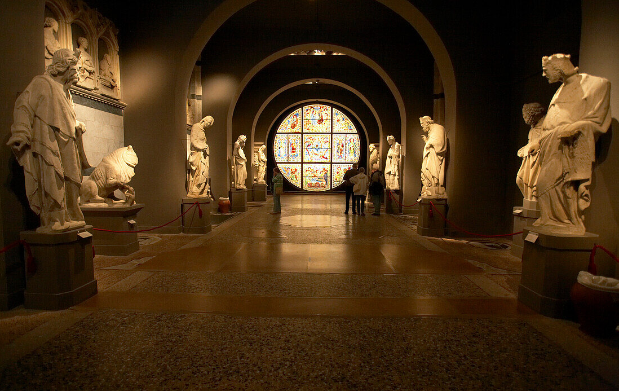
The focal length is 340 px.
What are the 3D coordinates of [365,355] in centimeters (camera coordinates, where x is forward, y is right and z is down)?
(263, 43, 125)

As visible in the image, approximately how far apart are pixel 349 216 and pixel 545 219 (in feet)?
23.7

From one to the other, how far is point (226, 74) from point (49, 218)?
8.37 m

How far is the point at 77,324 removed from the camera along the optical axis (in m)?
3.14

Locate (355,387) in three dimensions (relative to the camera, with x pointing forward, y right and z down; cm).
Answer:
(226, 31, 128)

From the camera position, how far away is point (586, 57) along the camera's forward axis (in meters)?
3.64

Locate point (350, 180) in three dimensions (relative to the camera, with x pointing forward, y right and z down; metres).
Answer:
(11.05, 1.35, -0.50)

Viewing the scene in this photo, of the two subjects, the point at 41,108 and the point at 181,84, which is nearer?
the point at 41,108

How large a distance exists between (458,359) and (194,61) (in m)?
7.98

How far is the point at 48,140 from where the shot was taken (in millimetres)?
3454

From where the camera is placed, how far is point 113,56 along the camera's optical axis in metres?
7.37

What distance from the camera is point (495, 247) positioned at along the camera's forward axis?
6479 mm

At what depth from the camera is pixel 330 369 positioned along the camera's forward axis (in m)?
2.46

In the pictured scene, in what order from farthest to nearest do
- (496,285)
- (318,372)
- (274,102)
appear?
(274,102) → (496,285) → (318,372)

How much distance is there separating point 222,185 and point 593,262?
31.1ft

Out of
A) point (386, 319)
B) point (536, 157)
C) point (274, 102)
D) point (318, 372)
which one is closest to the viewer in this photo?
point (318, 372)

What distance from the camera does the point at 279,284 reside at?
4292mm

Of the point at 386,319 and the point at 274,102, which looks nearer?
the point at 386,319

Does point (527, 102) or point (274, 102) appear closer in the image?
point (527, 102)

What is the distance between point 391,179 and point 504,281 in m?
8.07

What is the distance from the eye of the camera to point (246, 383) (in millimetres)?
2284

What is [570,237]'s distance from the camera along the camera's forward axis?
3282 millimetres

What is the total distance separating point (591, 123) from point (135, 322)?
15.6 feet
